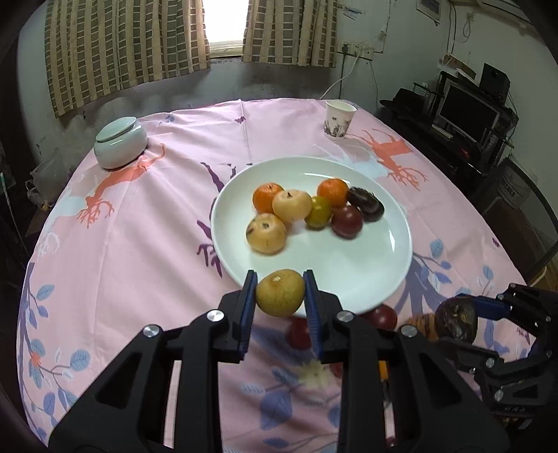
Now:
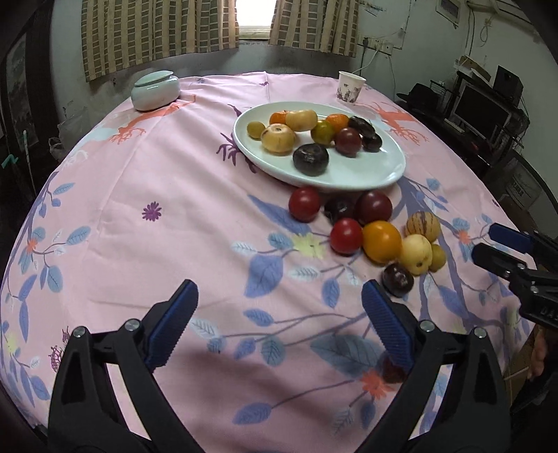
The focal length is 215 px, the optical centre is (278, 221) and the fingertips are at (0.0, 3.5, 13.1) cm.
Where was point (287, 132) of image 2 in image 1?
[277, 228]
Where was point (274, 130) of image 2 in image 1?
[261, 227]
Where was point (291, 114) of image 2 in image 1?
[280, 203]
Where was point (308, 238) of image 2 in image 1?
[311, 366]
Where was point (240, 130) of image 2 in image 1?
[220, 219]
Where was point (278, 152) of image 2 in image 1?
[268, 252]
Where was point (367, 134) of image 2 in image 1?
[368, 209]
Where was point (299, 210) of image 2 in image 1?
[300, 344]
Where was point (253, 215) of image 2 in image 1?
[252, 349]
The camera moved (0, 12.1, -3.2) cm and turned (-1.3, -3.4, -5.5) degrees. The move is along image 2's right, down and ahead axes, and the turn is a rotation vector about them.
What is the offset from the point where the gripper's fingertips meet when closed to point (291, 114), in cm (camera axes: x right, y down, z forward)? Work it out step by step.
In image 1: (280, 203)
Lens distortion: too large to triangulate
Depth ≈ 26.7 cm
Right of the camera ≈ 1.7 cm
Down from the camera ≈ -14.5 cm
Offset = (right, down, depth) − fingertips = (1.7, -14.5, 26.7) − (0.0, 3.5, 13.1) = (1.7, -18.0, 13.6) cm
Between the fingers? no
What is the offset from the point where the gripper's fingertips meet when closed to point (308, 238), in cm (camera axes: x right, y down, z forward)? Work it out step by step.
In image 1: (311, 366)
Lens distortion: too large to triangulate
Depth ≈ 20.1 cm
Right of the camera = (x − centre x) × depth ÷ focal length = (308 − 278) × 20.1 ÷ 215 = 2.8 cm
Down from the camera = (y − centre y) × depth ÷ focal length = (238 − 221) × 20.1 ÷ 215 = 1.6 cm
Offset = (right, down, depth) − fingertips = (2.8, 1.6, 20.1) − (0.0, 3.5, 13.1) = (2.8, -1.9, 7.0) cm
Between the fingers? no
